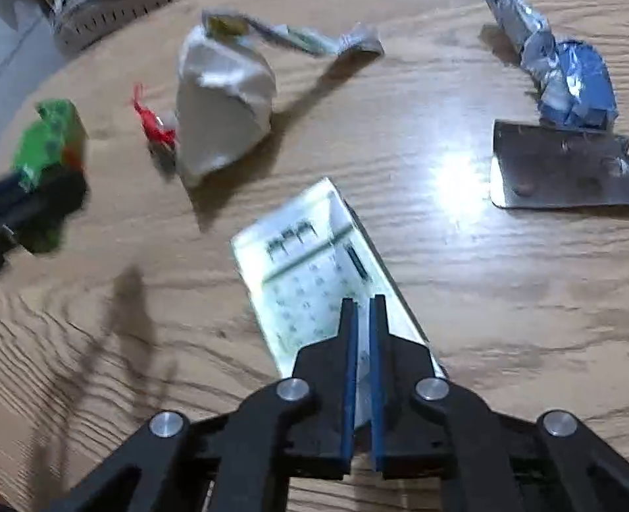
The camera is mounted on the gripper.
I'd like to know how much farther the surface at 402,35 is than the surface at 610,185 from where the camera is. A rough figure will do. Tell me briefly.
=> Approximately 86 mm.
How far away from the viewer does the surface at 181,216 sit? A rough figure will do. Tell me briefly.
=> 229 mm, roughly.
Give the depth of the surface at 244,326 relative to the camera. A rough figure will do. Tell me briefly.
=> Close to 184 mm.
